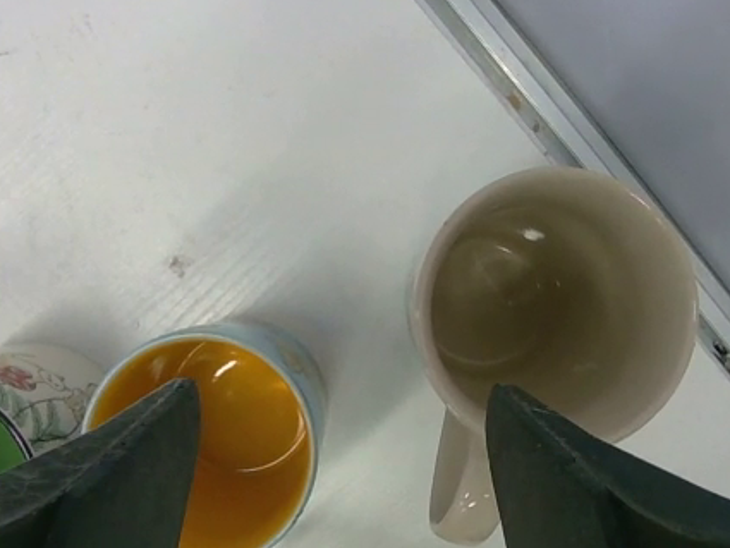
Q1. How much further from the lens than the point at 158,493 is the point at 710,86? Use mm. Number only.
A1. 178

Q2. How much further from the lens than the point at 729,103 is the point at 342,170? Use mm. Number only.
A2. 61

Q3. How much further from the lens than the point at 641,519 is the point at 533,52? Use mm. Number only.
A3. 318

